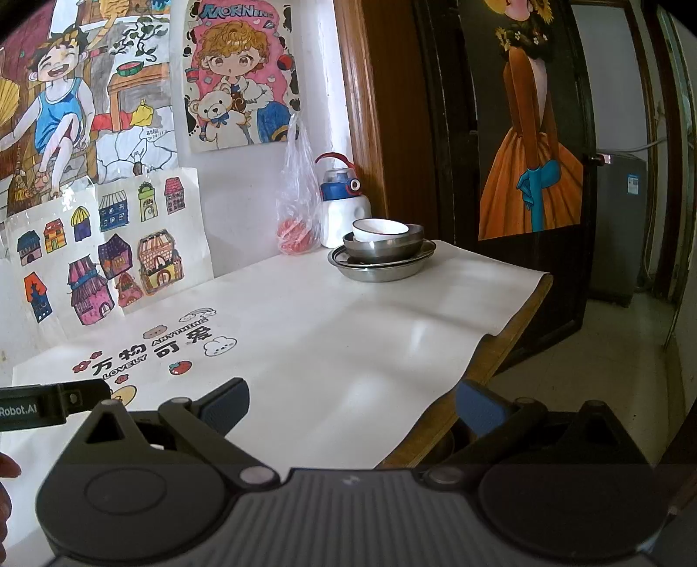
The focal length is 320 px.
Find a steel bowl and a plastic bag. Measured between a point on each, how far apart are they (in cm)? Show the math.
Steel bowl: pixel (405, 247), depth ≈ 45.2 cm
Plastic bag: pixel (299, 201), depth ≈ 57.0 cm
Offset across the image ≈ 20.5 cm
Depth offset = 57.0 - 45.2 = 11.8 cm
Straight-line distance = √(offset across the image² + depth offset²) = √(20.5² + 11.8²) = 23.7 cm
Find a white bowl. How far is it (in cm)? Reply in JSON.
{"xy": [366, 233], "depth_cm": 45.6}
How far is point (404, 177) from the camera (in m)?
0.699
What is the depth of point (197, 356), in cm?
32.8
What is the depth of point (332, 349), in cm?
31.8
